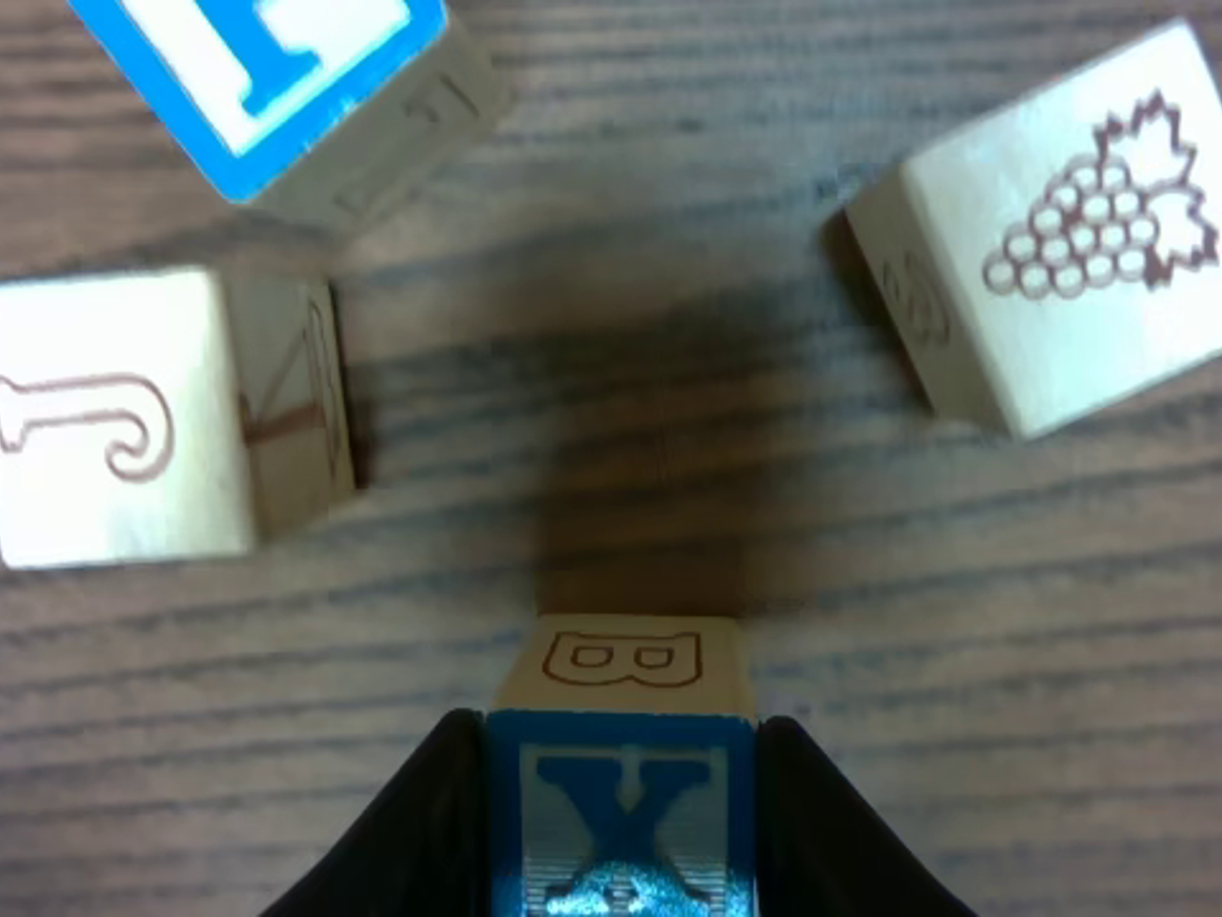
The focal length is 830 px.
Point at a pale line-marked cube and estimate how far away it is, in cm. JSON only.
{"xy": [1070, 245], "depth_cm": 7.9}
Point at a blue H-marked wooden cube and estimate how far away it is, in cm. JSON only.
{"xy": [622, 788], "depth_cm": 8.2}
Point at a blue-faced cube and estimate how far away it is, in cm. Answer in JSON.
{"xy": [316, 98], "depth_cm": 8.0}
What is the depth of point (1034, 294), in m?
0.079
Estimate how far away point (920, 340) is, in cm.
9.9
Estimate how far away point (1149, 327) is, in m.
0.079
